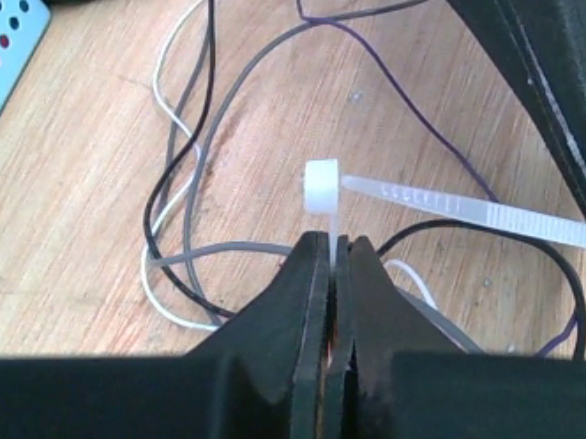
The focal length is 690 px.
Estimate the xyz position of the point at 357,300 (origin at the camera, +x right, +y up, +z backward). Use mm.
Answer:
(10, -12, -103)

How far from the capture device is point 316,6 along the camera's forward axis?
1.128 ft

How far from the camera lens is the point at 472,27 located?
140mm

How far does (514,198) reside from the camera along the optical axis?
24.0cm

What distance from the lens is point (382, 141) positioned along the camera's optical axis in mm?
281

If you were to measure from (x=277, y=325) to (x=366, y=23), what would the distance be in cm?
25.3

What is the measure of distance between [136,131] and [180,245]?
0.08 meters

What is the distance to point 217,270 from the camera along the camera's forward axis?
11.19 inches

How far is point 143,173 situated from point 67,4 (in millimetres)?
184

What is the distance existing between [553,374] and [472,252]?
209 millimetres

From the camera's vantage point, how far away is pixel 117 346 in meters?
0.29

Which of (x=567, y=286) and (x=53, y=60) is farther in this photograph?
(x=53, y=60)

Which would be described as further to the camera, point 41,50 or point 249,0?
point 41,50

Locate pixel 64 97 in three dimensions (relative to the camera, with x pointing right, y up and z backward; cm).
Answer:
(-13.1, 7.0, -39.9)

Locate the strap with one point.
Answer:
(473, 212)

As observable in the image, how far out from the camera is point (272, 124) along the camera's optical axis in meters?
0.31

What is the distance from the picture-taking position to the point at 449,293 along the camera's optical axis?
233mm

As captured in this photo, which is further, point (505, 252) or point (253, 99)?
point (253, 99)
